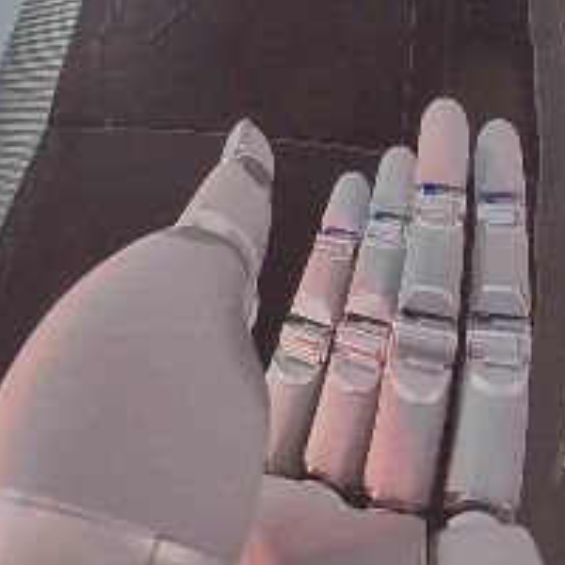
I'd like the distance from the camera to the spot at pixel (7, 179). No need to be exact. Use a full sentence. Along the camera's viewing axis, the spot at pixel (7, 179) is 1064 mm out.
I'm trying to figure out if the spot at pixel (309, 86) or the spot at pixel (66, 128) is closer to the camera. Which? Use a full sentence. Between the spot at pixel (309, 86) and the spot at pixel (66, 128), the one closer to the camera is the spot at pixel (309, 86).
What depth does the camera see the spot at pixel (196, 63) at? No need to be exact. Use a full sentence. The spot at pixel (196, 63) appears at a camera distance of 878 mm.
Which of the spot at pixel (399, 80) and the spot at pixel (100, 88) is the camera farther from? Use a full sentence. Out of the spot at pixel (399, 80) and the spot at pixel (100, 88), the one further from the camera is the spot at pixel (100, 88).
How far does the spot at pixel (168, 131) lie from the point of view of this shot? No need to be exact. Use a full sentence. The depth of the spot at pixel (168, 131) is 881 mm.
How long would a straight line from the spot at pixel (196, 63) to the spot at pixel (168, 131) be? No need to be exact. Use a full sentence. Between the spot at pixel (196, 63) and the spot at pixel (168, 131), the distance is 159 mm.
